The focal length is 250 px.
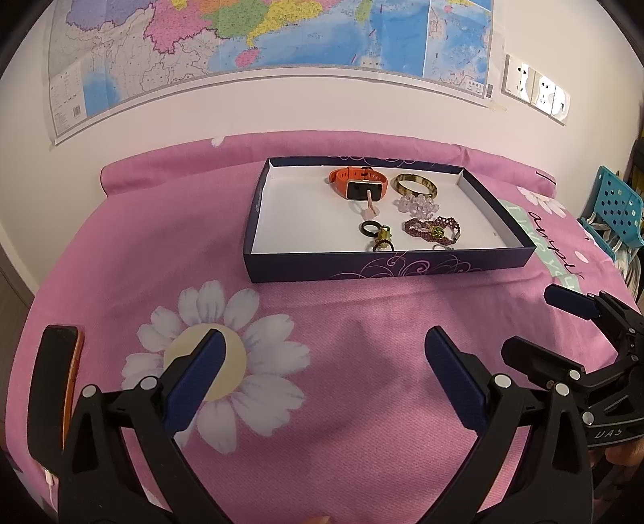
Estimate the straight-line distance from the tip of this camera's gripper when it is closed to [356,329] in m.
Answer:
0.05

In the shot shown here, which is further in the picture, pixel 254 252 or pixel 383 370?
pixel 254 252

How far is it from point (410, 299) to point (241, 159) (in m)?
0.33

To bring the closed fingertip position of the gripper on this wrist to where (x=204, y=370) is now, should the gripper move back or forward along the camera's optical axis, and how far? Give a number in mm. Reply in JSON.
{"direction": "back", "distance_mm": 46}

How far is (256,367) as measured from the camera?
145 mm

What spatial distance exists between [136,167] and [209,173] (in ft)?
0.59

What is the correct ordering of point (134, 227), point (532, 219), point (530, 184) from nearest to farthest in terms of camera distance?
point (134, 227) < point (532, 219) < point (530, 184)

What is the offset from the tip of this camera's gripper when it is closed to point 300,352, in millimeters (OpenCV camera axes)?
(-16, 26, 25)

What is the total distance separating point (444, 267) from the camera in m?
0.20

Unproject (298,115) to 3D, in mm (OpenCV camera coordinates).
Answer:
(-42, -229, 344)

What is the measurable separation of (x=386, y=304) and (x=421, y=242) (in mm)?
90

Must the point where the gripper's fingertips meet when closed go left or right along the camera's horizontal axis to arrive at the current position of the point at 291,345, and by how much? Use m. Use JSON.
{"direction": "left", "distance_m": 0.022}

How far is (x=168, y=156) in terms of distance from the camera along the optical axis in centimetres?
33.5

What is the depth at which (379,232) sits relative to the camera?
22.8 centimetres

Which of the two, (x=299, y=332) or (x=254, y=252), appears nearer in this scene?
(x=299, y=332)

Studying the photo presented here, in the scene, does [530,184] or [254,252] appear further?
[530,184]

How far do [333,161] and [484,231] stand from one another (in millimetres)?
216

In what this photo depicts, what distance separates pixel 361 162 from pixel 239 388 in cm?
29.9

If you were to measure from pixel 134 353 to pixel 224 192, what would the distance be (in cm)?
21.6

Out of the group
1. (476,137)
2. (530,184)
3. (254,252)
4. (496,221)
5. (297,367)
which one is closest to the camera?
(297,367)

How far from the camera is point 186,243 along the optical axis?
0.732ft

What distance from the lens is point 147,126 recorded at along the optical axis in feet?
1.01

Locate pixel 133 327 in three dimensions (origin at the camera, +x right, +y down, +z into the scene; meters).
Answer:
(-0.156, 0.055, 0.152)

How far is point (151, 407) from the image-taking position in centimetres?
5.0

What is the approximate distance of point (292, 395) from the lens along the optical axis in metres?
0.13

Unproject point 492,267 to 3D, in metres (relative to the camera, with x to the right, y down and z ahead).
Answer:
(0.172, 0.007, 0.211)

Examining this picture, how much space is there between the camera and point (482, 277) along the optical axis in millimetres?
209
